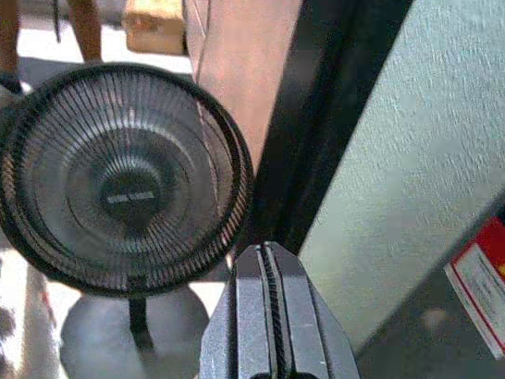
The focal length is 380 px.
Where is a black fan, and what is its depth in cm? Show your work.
Pixel: (118, 179)
Opposite edges: (40, 270), (251, 176)
Size in pixels = √((251 − 40)² + (270 − 176)²) = 231 px
Physical size ≈ 30.9 cm
Distance = focal length × physical size ÷ size in pixels = 380 × 30.9 ÷ 231 = 50.8 cm
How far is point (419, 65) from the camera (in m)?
0.30
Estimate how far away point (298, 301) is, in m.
0.08
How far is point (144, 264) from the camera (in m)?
0.53
